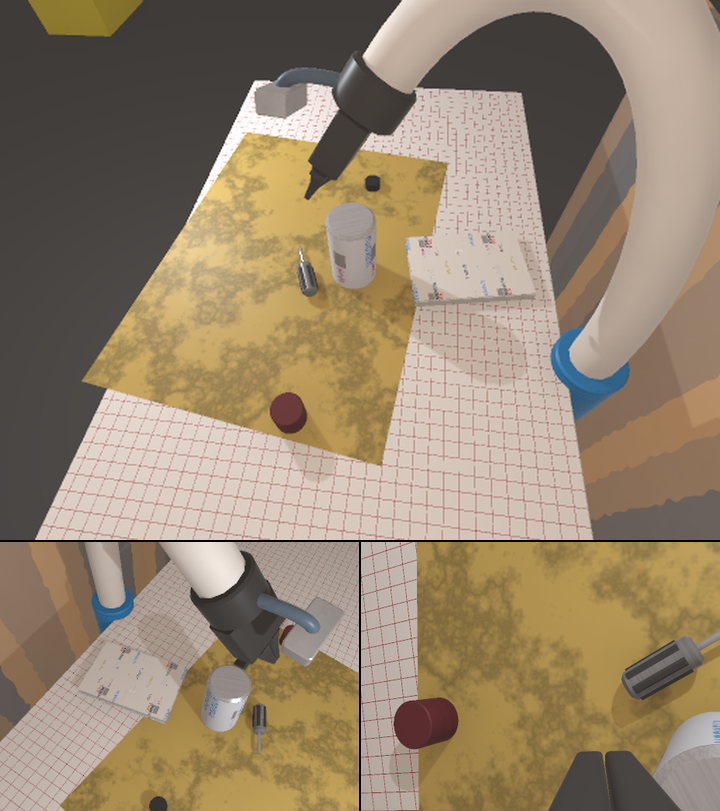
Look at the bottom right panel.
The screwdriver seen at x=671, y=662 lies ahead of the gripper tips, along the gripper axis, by 14.1 centimetres.
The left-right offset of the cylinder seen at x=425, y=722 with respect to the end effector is 11.8 centimetres left.
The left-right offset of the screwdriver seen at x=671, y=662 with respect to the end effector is 6.1 centimetres right.
